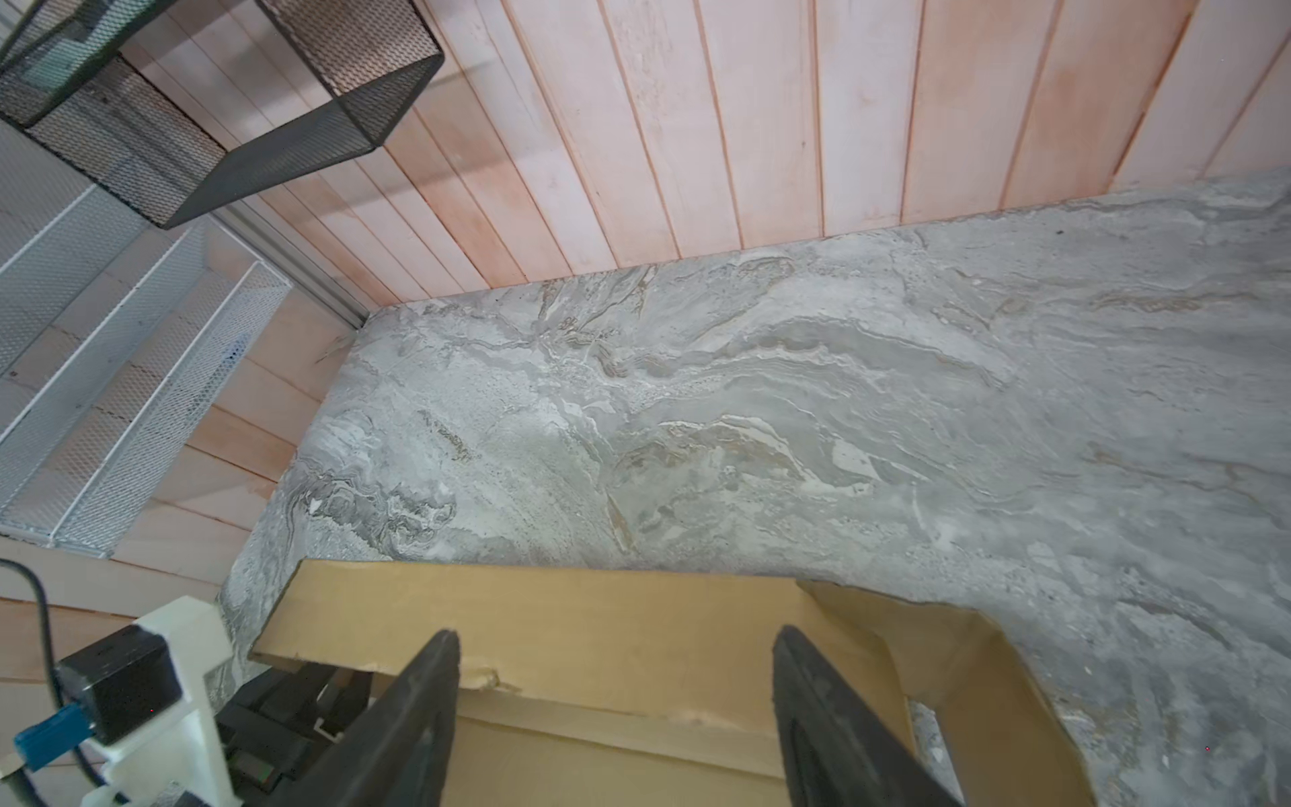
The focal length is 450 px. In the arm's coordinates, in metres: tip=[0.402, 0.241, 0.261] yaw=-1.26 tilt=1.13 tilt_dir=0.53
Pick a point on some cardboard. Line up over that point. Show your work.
Cardboard: at (616, 668)
Going straight down, the gripper lands at: (695, 681)
Offset right in the image: about -0.029 m
Offset up in the image: about 0.005 m
Image right, in the arm's axes = (cos(yaw), sin(yaw)) = (cos(-1.26), sin(-1.26)) = (0.306, -0.952)
Image up, in the arm's axes = (-sin(yaw), cos(yaw)) = (0.952, 0.306)
Move = offset right * image right + offset up * image up = -0.029 * (0.306, -0.952) + 0.005 * (0.952, 0.306) = (-0.004, 0.029) m
Target = tip + move = (0.402, 0.241) + (-0.004, 0.029) = (0.398, 0.270) m
Length of the move = sqrt((-0.004)^2 + 0.029^2) = 0.029 m
Already lined up (within 0.02 m)? 0.029 >= 0.02, so no
